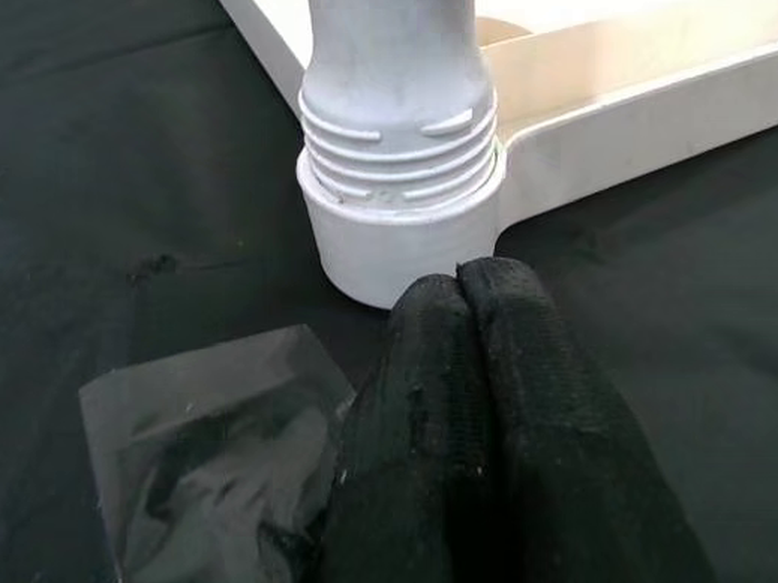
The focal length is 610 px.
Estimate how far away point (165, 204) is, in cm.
21.9
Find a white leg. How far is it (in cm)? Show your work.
Location: (402, 164)
Opposite edges: (303, 86), (489, 82)
Span in pixels = √((489 − 303)² + (86 − 82)²) = 186 px
Physical span ≈ 4.3 cm
Distance from the camera = focal length × physical span ÷ span in pixels = 610 × 4.3 ÷ 186 = 14.1 cm
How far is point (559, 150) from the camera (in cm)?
18.1
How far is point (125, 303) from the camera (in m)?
0.181
